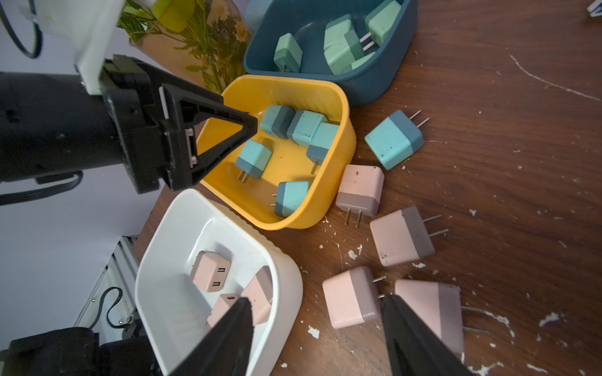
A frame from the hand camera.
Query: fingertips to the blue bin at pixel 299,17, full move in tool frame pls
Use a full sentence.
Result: The TCP reaches the blue bin at pixel 299,17 after a tool-frame translation of 2 cm left, 18 cm up and 40 cm forward.
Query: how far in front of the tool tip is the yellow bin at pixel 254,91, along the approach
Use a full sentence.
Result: Depth-wise, along the approach, the yellow bin at pixel 254,91 lies in front of the fingers by 29 cm.
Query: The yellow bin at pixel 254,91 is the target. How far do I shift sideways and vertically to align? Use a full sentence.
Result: To point right at the yellow bin at pixel 254,91, I need to shift 9 cm left and 7 cm up.
